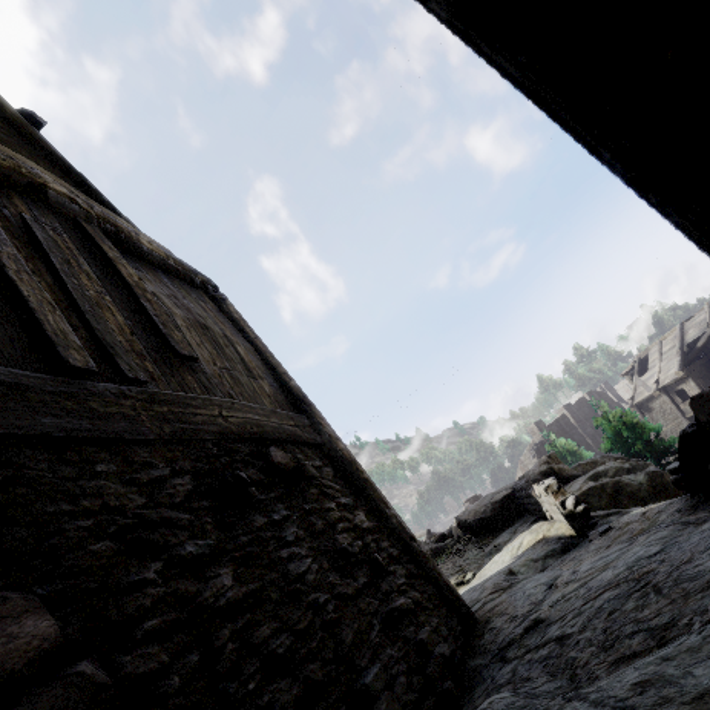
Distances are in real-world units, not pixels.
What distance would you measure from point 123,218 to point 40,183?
166cm

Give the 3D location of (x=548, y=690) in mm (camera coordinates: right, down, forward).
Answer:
(1117, 1946, 2627)

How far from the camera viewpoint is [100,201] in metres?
5.68

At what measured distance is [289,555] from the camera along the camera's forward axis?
331cm

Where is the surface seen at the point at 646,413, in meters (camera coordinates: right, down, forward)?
(23.09, 4.73, 37.60)

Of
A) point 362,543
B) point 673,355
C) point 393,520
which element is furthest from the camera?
point 673,355

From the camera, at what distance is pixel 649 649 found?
2406mm

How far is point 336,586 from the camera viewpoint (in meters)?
3.47

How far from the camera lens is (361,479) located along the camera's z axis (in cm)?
545

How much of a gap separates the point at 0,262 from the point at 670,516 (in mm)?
5406

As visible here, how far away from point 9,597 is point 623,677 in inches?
99.7

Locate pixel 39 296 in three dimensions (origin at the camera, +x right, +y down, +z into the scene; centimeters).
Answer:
(-187, -33, 305)

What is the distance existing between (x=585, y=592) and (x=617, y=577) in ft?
1.07

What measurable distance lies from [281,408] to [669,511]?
4.01m

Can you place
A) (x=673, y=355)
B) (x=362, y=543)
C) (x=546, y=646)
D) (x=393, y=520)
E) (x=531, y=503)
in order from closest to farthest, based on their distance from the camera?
(x=546, y=646) < (x=362, y=543) < (x=393, y=520) < (x=531, y=503) < (x=673, y=355)

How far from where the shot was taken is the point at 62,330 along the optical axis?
2960mm

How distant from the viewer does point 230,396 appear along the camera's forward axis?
448cm

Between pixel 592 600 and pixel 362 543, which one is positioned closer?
pixel 592 600

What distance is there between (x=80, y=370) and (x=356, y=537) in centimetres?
271

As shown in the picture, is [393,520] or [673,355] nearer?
[393,520]

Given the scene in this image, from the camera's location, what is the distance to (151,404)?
10.6ft

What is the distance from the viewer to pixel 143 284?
4.42 meters

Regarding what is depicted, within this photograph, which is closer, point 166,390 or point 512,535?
point 166,390
